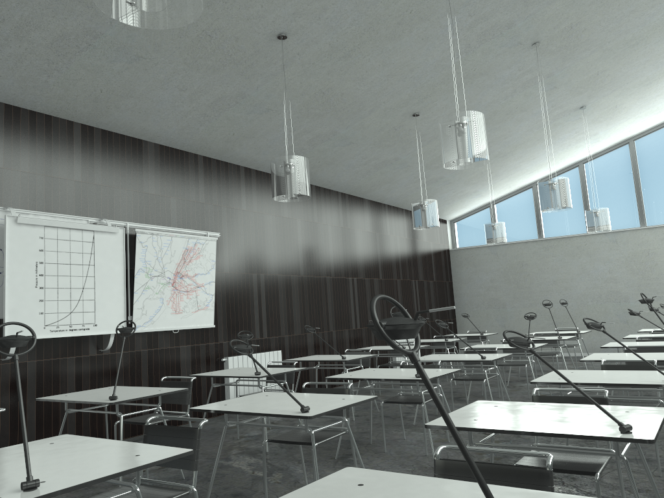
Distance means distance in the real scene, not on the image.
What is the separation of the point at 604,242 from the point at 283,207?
7168 millimetres

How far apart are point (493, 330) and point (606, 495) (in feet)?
32.2

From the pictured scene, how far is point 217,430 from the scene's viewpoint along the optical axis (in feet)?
20.0

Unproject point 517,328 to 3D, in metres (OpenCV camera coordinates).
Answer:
(4.12, 1.76, 12.74)

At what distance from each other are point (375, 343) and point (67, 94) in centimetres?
665

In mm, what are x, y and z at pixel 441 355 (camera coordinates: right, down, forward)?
(1196, 1153, 6256)

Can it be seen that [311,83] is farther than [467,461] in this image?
Yes

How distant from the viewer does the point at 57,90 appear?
5.38m

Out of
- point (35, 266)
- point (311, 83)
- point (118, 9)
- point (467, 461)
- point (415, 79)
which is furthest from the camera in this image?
point (415, 79)

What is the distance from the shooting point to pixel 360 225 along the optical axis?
10401 millimetres

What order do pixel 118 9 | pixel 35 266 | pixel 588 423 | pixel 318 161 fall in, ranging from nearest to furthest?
pixel 118 9 < pixel 588 423 < pixel 35 266 < pixel 318 161

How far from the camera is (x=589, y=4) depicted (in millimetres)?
6744

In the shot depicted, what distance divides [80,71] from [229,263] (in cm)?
303

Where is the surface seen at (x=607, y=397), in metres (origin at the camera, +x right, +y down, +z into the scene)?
(1.40, 0.75, 2.92)

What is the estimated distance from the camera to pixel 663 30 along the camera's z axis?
25.8 feet

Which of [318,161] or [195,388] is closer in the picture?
[195,388]

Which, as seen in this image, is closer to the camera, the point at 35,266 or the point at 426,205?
the point at 35,266

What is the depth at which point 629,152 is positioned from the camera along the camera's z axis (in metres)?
12.0

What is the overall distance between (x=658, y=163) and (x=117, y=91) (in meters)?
10.6

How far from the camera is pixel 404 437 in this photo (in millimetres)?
5219

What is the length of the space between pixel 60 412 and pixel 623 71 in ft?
29.0

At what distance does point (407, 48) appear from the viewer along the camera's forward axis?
6477 millimetres

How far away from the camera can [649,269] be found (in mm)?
11383
